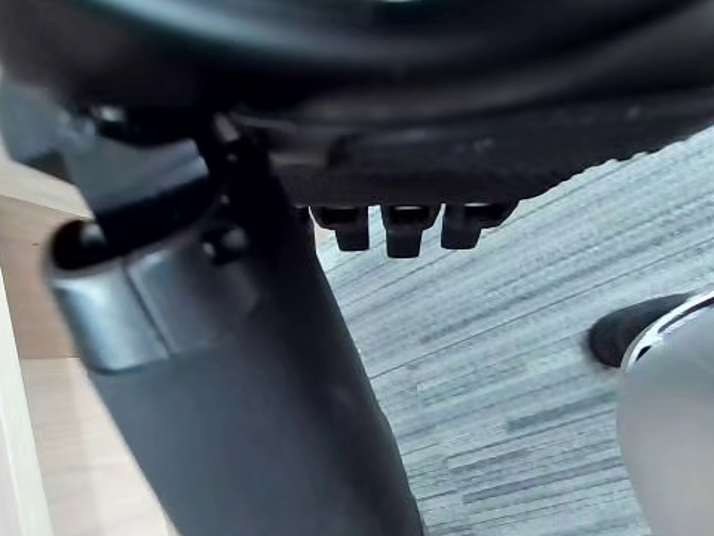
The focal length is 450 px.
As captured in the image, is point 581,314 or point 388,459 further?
point 581,314

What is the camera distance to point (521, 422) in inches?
22.35

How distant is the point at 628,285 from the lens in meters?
0.541

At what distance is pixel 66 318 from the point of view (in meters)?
0.048

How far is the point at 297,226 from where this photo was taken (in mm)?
61

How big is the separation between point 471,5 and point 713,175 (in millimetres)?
620

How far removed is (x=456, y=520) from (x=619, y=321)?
0.329 m

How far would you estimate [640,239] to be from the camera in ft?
1.784

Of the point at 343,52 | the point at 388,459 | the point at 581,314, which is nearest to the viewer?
the point at 343,52

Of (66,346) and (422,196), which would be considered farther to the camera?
(66,346)

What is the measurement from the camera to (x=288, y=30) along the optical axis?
4.4 centimetres

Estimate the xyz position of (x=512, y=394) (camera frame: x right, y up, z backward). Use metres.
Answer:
(0.202, -0.164, -0.577)

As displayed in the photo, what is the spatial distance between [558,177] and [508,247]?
1.840 ft

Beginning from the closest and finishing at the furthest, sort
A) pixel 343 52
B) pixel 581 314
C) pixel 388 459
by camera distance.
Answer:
pixel 343 52 → pixel 388 459 → pixel 581 314

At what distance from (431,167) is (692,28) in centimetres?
2.9

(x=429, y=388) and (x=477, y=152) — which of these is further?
(x=429, y=388)

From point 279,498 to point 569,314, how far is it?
0.577 meters

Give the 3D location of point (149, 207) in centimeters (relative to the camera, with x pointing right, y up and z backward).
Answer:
(-2.4, 0.7, -5.1)

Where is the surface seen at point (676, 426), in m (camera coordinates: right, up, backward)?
(0.073, -0.036, -0.102)

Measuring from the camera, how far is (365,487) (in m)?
0.062

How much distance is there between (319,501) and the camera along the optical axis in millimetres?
57

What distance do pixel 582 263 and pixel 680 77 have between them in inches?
22.39

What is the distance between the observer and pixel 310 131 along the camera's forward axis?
54 mm
